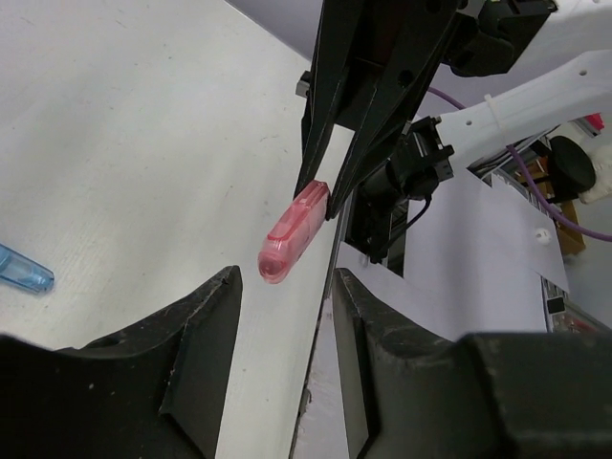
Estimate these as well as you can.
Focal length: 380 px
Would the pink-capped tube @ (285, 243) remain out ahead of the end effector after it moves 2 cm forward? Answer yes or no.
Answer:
no
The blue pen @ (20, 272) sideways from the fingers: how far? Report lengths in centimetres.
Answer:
left by 22.1
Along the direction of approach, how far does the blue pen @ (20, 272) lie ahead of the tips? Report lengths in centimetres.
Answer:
8.3
